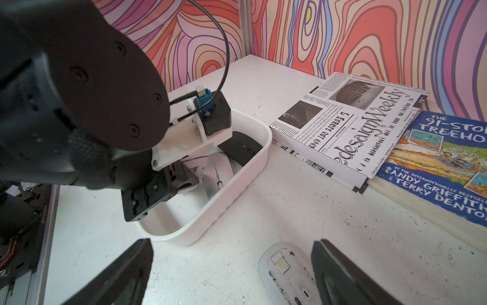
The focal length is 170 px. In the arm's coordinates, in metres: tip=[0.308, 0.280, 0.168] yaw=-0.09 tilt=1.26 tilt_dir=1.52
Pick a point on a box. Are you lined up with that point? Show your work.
Box: at (235, 193)
Spot straight below the gripper: (251, 297)
Gap right in the picture ≈ -0.018 m
Gap up in the picture ≈ 0.121 m
Picture right, in the arm's axes = (cos(yaw), sin(yaw)) = (cos(-0.09), sin(-0.09)) = (0.996, -0.090)
Picture up, in the arm's axes = (-sin(yaw), cos(yaw)) = (0.090, 0.996)
Move = gap right × picture right + gap up × picture up = -0.018 × (0.996, -0.090) + 0.121 × (0.090, 0.996) = (-0.007, 0.122) m
New position = tip + move = (0.308, 0.280) + (-0.007, 0.122) = (0.301, 0.402) m
Distance to move = √((-0.007)² + 0.122²) = 0.122 m
Lined up (within 0.02 m)? 0.122 ≥ 0.02, so no
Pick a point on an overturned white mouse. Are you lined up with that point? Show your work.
Overturned white mouse: at (288, 274)
Spot straight below the gripper: (251, 297)
Gap right in the picture ≈ 0.046 m
Gap up in the picture ≈ 0.019 m
Picture right, in the arm's axes = (cos(yaw), sin(yaw)) = (cos(-0.09), sin(-0.09)) = (0.996, -0.090)
Picture up, in the arm's axes = (-sin(yaw), cos(yaw)) = (0.090, 0.996)
Move = gap right × picture right + gap up × picture up = 0.046 × (0.996, -0.090) + 0.019 × (0.090, 0.996) = (0.048, 0.015) m
New position = tip + move = (0.308, 0.280) + (0.048, 0.015) = (0.356, 0.295) m
Distance to move = √(0.048² + 0.015²) = 0.050 m
Lined up (within 0.02 m)? 0.050 ≥ 0.02, so no
